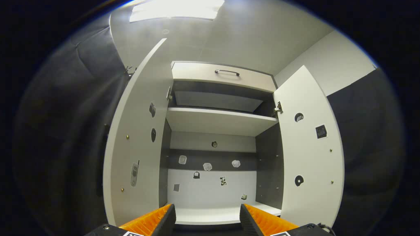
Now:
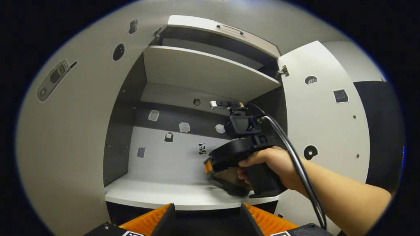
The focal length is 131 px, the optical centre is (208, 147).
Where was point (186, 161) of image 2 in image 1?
[212, 191]
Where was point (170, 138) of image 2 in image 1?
[197, 176]
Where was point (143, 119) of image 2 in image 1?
[175, 163]
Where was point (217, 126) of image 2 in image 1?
[233, 162]
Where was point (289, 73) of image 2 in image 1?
[283, 110]
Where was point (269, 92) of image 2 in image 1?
[270, 127]
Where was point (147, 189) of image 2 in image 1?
[184, 214]
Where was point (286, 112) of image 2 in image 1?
[282, 148]
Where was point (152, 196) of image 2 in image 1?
[186, 217]
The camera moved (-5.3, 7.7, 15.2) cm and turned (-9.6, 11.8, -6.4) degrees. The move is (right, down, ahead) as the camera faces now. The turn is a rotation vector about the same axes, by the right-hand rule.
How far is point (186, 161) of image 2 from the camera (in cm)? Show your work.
Same point in image 1: (212, 191)
Lens distortion: too large to triangulate
Depth ≈ 50.4 cm
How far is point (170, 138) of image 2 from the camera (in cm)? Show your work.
Same point in image 1: (197, 176)
Lens distortion: too large to triangulate
Depth ≈ 48.0 cm
